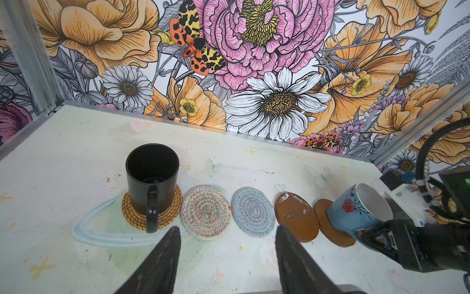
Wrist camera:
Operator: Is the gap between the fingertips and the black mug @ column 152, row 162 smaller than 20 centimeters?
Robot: No
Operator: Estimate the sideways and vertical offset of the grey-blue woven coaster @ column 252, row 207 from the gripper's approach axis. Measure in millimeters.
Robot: 57 millimeters right and 209 millimeters down
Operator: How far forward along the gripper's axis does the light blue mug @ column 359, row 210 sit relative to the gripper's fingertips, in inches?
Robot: Around 6.9 inches
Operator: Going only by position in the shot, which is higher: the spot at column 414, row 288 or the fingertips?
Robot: The fingertips
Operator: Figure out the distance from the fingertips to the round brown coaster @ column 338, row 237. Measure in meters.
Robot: Around 0.424 meters
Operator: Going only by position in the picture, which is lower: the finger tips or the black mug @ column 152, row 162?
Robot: The finger tips
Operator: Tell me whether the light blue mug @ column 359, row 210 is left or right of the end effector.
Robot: Right
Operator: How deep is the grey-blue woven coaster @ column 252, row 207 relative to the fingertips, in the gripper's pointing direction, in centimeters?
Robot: Around 21.4 centimeters
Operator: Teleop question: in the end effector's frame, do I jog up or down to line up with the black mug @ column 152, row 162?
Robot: Down
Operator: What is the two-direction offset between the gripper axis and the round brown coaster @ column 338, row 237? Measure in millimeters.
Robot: 262 millimeters right and 275 millimeters down
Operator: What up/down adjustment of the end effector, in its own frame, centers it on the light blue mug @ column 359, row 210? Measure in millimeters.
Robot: 179 millimeters down
